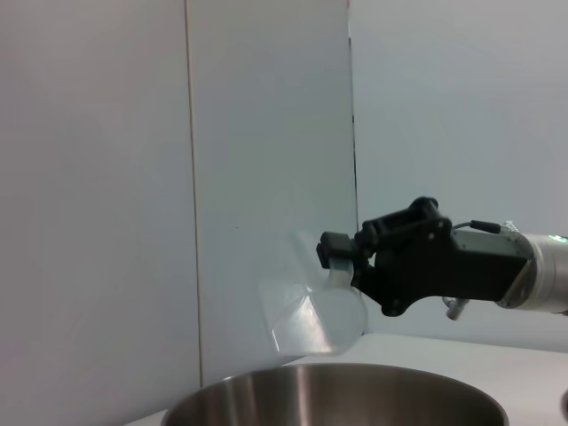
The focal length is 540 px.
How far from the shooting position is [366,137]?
98.8cm

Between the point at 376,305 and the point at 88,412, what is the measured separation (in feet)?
1.809

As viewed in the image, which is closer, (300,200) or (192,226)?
(192,226)

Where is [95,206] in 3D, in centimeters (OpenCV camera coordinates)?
(-19.5, -1.0, 58.2)

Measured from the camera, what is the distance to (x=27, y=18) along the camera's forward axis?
0.533 m

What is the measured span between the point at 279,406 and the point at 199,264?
0.287 m

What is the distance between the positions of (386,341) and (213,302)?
0.343 meters

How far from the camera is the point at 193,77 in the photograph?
701 mm

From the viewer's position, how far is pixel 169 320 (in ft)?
2.135

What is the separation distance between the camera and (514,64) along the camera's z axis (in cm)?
81.7

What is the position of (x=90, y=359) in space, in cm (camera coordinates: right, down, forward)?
(-19.6, 15.1, 57.0)

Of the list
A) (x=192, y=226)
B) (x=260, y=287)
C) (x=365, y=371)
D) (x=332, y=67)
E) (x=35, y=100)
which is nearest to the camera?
(x=365, y=371)

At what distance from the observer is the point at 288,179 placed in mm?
846

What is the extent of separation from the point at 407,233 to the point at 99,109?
1.205ft

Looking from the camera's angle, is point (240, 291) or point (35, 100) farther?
point (240, 291)

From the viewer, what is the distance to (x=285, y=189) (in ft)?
2.753

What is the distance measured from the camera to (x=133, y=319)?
61.3 centimetres
